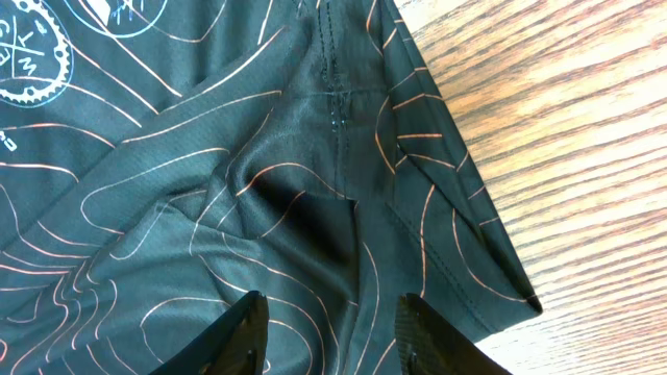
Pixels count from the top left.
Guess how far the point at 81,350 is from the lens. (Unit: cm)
It's 18.1 cm away.
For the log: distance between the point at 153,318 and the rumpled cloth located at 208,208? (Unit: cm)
It's about 7.9 cm.
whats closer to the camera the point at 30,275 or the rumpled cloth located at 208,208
the rumpled cloth located at 208,208
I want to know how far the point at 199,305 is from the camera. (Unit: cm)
Estimated at 16.2 cm.
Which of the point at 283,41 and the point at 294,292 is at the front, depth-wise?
It's the point at 283,41.
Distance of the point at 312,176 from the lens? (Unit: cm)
Roughly 12.6 cm.
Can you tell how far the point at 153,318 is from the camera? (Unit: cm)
16.6 cm.
